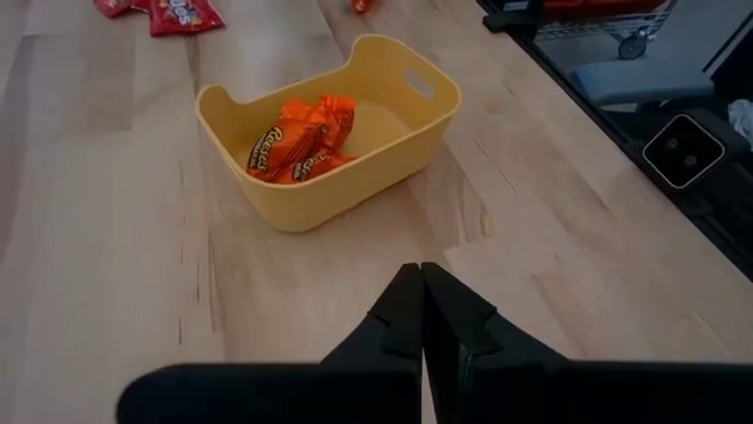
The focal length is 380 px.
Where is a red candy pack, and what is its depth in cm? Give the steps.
Position in the image: (181, 17)
Endpoints: (151, 18), (221, 18)
Span in pixels = 221 - 151 = 70 px
Physical span ≈ 6.4 cm
Depth = focal length × physical span / span in pixels = 380 × 6.4 / 70 = 34.7 cm
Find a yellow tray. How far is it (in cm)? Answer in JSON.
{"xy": [404, 92], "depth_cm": 29.4}
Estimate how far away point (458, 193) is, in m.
0.278
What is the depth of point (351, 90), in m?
0.309
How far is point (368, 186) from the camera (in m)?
0.243
